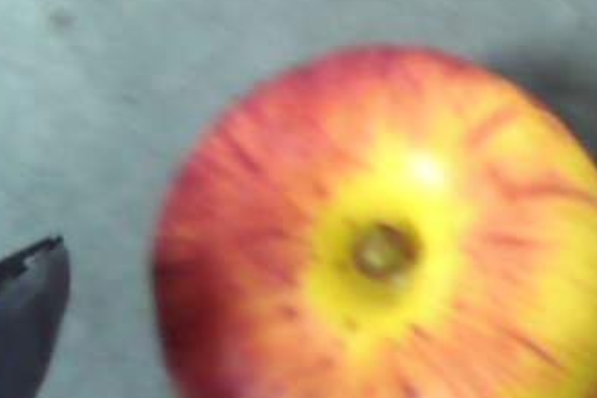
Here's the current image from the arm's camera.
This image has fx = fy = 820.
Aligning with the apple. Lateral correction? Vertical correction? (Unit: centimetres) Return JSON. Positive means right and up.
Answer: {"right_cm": 0.3, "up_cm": 1.7}
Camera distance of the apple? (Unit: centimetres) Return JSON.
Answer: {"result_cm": 10.3}
